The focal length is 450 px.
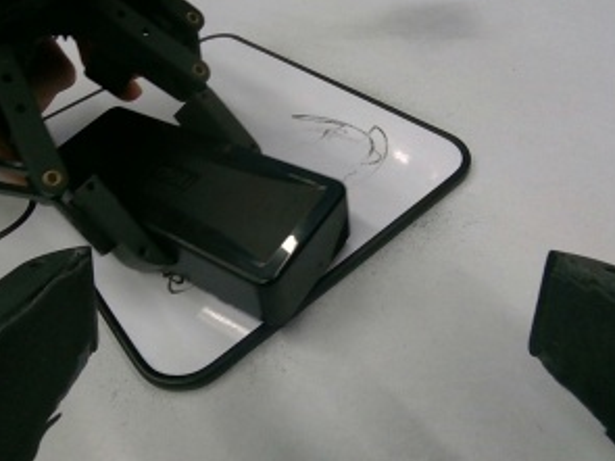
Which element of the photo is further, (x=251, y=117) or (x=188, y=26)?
(x=251, y=117)

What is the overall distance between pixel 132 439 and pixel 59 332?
8.1 centimetres

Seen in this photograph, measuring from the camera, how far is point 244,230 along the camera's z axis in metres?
0.147

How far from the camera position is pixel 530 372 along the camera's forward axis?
14.1cm

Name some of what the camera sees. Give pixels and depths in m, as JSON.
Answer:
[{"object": "board", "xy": [392, 151], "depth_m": 0.206}, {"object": "eraser", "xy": [232, 222], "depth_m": 0.150}]

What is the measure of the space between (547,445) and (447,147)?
12.2cm

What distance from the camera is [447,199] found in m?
0.190

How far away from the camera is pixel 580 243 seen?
0.170 meters

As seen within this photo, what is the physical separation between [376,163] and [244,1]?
22.8cm

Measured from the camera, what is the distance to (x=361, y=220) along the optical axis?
0.181m

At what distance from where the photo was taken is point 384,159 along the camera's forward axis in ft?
0.665

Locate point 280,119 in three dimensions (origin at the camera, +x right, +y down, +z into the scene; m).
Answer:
(-0.014, -0.056, 0.231)

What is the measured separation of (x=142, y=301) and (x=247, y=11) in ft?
0.853

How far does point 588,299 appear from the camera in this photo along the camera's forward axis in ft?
0.266

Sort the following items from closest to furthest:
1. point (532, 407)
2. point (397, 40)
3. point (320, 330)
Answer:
point (532, 407)
point (320, 330)
point (397, 40)

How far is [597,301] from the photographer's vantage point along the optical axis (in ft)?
0.262

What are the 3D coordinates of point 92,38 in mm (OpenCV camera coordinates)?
(-80, -72, 161)

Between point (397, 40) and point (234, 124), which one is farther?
point (397, 40)
